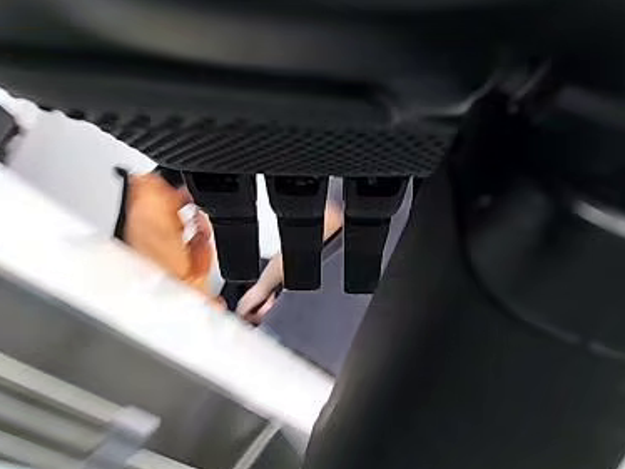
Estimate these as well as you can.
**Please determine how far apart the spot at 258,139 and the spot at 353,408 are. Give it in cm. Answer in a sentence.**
The spot at 353,408 lies at a distance from the spot at 258,139 of about 4.1 centimeters.

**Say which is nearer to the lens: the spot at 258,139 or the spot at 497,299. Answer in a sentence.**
Between the spot at 497,299 and the spot at 258,139, the nearer to the camera turns out to be the spot at 497,299.

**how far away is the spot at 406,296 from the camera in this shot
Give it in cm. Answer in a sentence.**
Along the camera's viewing axis, the spot at 406,296 is 5.4 centimeters out.

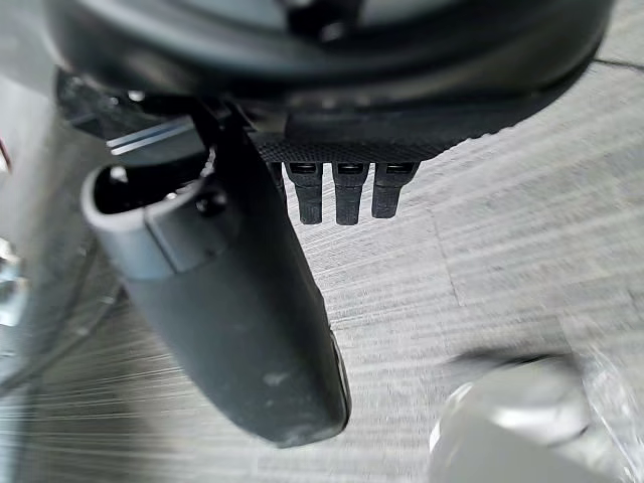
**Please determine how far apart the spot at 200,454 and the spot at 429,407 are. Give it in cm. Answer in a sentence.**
The spot at 429,407 lies at a distance from the spot at 200,454 of about 62.1 centimeters.

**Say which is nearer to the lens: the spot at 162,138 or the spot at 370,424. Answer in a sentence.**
Between the spot at 370,424 and the spot at 162,138, the nearer to the camera turns out to be the spot at 162,138.

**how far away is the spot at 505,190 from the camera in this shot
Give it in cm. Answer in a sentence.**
Along the camera's viewing axis, the spot at 505,190 is 55.4 centimeters out.

